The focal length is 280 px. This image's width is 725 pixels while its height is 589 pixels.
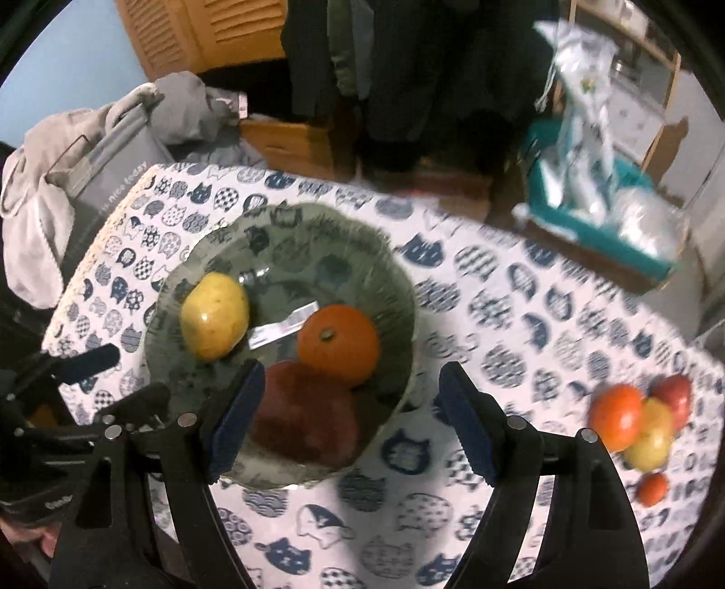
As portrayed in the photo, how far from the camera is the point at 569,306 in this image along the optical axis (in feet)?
0.715

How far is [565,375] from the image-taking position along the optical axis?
0.643ft

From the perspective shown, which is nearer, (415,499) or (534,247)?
(415,499)

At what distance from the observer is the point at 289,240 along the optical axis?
0.951ft

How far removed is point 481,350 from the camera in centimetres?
20.5

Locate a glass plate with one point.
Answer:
(389,271)

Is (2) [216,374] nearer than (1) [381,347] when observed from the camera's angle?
No

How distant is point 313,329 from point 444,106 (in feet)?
1.591

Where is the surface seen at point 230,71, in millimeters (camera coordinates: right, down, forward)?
(-372, -685, 603)

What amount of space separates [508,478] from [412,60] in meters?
0.458

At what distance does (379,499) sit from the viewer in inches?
6.55

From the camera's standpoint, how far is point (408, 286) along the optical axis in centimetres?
19.9

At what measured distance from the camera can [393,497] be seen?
0.164 metres

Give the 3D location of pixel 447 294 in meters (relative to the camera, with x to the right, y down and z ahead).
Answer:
(0.084, 0.001, 0.234)

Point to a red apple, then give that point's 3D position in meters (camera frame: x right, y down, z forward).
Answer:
[303,421], at (-0.024, 0.066, 0.131)

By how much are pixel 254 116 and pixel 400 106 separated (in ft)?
1.925

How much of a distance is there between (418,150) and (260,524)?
0.805 metres

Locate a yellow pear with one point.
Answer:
(215, 314)

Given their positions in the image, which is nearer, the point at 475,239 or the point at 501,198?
the point at 475,239

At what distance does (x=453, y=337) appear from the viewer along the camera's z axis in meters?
0.216
